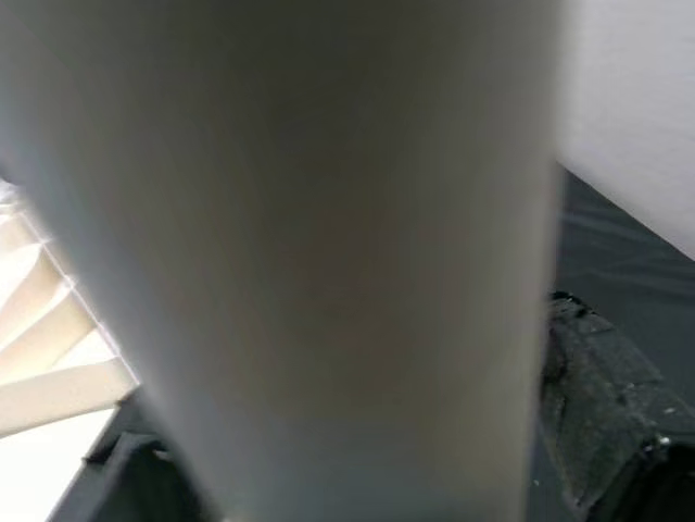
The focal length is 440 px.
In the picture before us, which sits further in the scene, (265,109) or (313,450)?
(313,450)

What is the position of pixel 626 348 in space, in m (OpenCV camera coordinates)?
(0.041, 0.013, 0.065)

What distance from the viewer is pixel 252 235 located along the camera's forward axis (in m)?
0.041

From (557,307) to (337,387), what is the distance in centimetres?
4.0

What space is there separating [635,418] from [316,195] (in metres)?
0.048

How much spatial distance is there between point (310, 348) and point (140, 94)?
0.098 feet

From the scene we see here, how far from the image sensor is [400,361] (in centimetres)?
5.0

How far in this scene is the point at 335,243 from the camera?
4.1 cm

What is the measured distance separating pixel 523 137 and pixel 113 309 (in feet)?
0.160

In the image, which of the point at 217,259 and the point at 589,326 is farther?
the point at 589,326

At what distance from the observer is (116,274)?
49 mm

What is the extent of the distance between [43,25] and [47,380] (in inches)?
11.73

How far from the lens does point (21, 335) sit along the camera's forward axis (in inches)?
12.00

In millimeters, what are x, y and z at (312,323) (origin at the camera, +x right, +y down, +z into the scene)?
(-4, 7, 47)

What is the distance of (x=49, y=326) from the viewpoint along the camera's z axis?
0.307 m

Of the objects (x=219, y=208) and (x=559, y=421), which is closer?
(x=219, y=208)

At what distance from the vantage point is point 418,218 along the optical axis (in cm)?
4.1

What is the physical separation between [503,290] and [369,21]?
0.030m

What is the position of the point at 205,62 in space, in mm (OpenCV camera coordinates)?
(-11, -15, 34)

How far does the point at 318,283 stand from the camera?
44mm

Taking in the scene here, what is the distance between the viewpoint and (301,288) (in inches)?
1.74
